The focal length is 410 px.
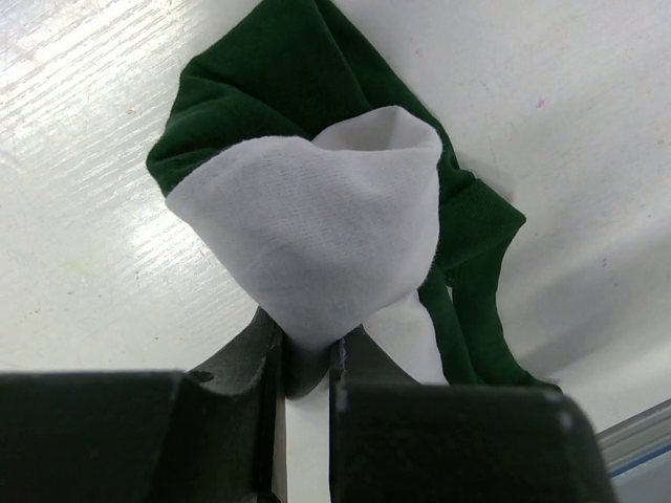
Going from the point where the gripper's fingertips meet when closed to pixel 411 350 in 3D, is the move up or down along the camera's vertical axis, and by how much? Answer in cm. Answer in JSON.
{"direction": "down", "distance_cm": 2.0}

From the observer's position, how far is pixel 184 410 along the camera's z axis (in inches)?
1.28

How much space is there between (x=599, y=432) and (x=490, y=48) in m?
0.31

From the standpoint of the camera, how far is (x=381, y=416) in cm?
3.2

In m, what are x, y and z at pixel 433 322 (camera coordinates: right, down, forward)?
(0.046, 0.031, 0.188)

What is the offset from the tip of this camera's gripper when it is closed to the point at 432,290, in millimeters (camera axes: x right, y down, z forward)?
(49, -2, 32)

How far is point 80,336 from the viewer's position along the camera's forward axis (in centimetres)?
17.0

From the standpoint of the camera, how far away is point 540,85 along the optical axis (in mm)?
151

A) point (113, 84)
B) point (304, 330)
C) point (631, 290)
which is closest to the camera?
point (304, 330)

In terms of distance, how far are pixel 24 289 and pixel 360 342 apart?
135 mm

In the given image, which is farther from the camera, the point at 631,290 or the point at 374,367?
the point at 631,290

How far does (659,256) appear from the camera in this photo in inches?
8.59

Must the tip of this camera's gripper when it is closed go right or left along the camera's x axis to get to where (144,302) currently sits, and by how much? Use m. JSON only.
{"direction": "left", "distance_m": 0.072}

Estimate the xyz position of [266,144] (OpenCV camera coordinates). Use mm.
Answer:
(-17, -27, 101)

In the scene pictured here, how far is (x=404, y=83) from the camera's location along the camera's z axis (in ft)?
0.46

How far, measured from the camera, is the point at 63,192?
13.7 cm

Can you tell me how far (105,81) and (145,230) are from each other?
5.1 centimetres

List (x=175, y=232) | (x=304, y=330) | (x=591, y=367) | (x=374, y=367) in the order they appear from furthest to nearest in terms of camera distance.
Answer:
1. (x=591, y=367)
2. (x=175, y=232)
3. (x=304, y=330)
4. (x=374, y=367)

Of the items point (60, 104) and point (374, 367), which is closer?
point (374, 367)

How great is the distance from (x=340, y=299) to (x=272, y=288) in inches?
0.69

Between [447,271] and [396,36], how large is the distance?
10.0cm

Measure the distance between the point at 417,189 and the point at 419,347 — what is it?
77 millimetres

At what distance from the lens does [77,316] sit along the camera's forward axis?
0.16 m

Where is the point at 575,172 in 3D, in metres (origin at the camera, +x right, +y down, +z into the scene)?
(0.105, -0.036, 0.177)

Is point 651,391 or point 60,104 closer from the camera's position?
point 60,104

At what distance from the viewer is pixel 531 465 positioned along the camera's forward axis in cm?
3.0

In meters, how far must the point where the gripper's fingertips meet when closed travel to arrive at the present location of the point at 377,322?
0.02
